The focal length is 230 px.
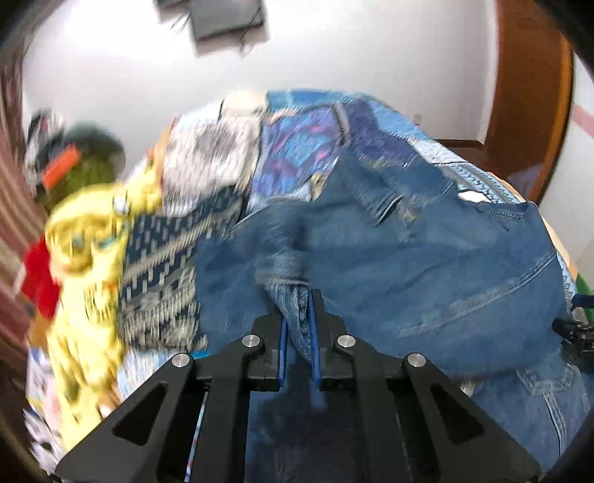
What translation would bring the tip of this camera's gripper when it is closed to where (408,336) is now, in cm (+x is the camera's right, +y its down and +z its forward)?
(9.1, 4.5, 3.0)

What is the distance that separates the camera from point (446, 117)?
1368 millimetres

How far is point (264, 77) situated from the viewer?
1059 mm

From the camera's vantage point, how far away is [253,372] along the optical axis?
2.55 inches

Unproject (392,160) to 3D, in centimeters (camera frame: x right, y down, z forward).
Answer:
(19.5, -16.3, 41.9)

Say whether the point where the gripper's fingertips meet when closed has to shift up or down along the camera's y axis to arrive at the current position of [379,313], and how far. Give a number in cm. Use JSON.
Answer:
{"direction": "down", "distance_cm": 2.8}

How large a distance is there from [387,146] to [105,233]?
57.5 cm

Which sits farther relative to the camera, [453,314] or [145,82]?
[145,82]

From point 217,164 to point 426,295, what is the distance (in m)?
0.436

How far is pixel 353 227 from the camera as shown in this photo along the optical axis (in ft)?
0.787

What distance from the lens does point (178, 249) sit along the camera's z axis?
0.956 feet

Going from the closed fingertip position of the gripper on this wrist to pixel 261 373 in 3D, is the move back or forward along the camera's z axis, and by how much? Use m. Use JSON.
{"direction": "back", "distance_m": 0.066}

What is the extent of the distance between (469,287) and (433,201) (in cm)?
12.3

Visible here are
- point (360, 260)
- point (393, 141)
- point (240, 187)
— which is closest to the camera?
point (360, 260)

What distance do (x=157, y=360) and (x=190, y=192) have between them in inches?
12.55

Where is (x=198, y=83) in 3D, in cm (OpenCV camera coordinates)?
(-56.8, -89.2, 99.0)

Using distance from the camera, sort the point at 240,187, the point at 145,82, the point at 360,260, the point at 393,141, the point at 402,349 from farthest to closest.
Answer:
1. the point at 145,82
2. the point at 393,141
3. the point at 240,187
4. the point at 360,260
5. the point at 402,349

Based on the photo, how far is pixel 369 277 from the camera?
0.203 m

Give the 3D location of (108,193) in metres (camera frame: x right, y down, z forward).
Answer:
(-0.361, -0.088, 0.316)

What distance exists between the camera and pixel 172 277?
0.260 m

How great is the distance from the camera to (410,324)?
166mm

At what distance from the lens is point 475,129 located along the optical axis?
1450mm

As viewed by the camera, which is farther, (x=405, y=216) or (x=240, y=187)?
(x=240, y=187)

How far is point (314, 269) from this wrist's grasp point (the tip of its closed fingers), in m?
0.089

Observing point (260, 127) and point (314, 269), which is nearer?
point (314, 269)

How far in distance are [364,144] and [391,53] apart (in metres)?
1.236

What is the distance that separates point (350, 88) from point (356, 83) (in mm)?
55
